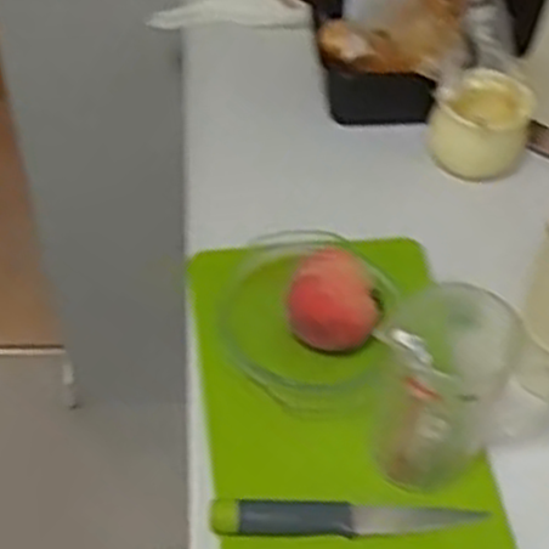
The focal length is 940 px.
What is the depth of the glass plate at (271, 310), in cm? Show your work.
Edges: (221, 296), (398, 296)
Actual size ≈ 14.4 cm
Apparent size = 398 - 221 = 177 px
Distance from the camera = focal length × actual size / apparent size = 940 × 14.4 / 177 = 76.5 cm
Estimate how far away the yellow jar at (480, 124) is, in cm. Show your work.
Edges: (480, 68), (480, 181)
Actual size ≈ 10.4 cm
Apparent size = 181 - 68 = 113 px
Distance from the camera = focal length × actual size / apparent size = 940 × 10.4 / 113 = 86.5 cm
